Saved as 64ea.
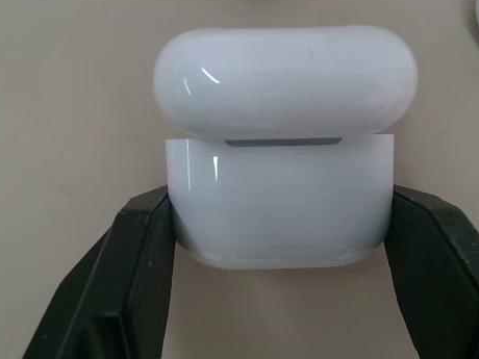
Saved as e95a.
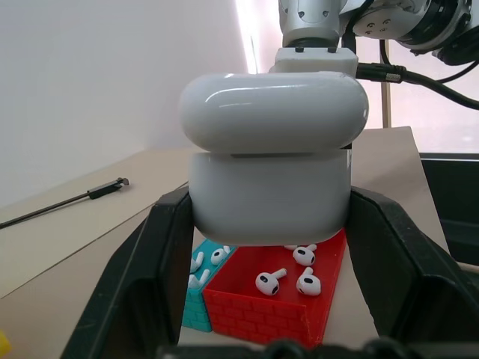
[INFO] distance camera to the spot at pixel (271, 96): 7.2 cm
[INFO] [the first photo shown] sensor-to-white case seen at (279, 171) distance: 8.4 cm
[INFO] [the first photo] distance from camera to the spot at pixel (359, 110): 7.2 cm
